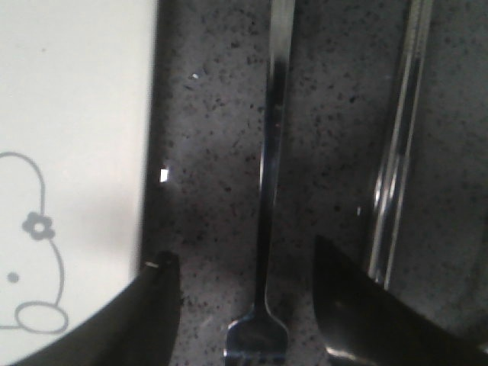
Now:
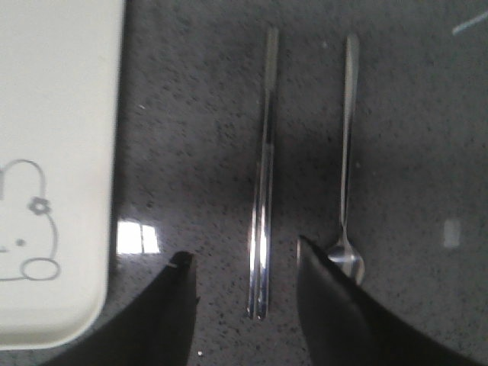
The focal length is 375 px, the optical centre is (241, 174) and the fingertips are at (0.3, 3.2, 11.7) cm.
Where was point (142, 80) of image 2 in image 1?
[198, 29]
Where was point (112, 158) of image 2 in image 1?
[143, 164]
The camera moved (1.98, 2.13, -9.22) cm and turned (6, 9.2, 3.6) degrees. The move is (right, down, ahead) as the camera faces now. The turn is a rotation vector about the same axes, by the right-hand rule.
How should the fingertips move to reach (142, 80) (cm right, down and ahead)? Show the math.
In image 1: (198, 29)
Lens distortion: small
With the camera's turn undone = (198, 29) rotated by (-6, -9.2, -3.6) degrees = (130, 73)
Shift in x = 130 - 142 = -12 px
Pixels from centre = 130 - 241 = -111 px
Depth = (focal length · move right - pixels from centre · move ahead) / shift = (375 · 1.98 - (-111) · (-9.22)) / (-12) = (742.5 - 1023.42) / (-12) = -280.92 / (-12) = 23.4 cm
Right of the camera = (x - centre x) · depth / focal length = (142 - 241) · 23.4 / 375 = -6.2 cm
Down from the camera = (y - centre y) · depth / focal length = (80 - 174) · 23.4 / 375 = -5.9 cm
Offset = (right, down, depth) - fingertips = (-6.2, -5.9, 23.4) - (0.3, 3.2, 11.7) = (-6.5, -9.1, 11.7) cm
Would the fingertips close on that exact spot? no
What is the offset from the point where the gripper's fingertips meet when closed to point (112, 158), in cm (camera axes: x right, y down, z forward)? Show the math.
In image 1: (143, 164)
Lens distortion: small
With the camera's turn undone = (143, 164) rotated by (-6, -9.2, -3.6) degrees = (76, 212)
Shift in y = 212 - 158 = 54 px
Pixels from centre = 212 - 174 = 38 px
Depth = (focal length · move down - pixels from centre · move ahead) / shift = (375 · 2.13 - 38 · (-9.22)) / 54 = (798.75 - (-350.36)) / 54 = 1149.11 / 54 = 21.3 cm
Right of the camera = (x - centre x) · depth / focal length = (112 - 241) · 21.3 / 375 = -7.3 cm
Down from the camera = (y - centre y) · depth / focal length = (158 - 174) · 21.3 / 375 = -0.9 cm
Offset = (right, down, depth) - fingertips = (-7.3, -0.9, 21.3) - (0.3, 3.2, 11.7) = (-7.6, -4.1, 9.6) cm
Would the fingertips close on that exact spot? no
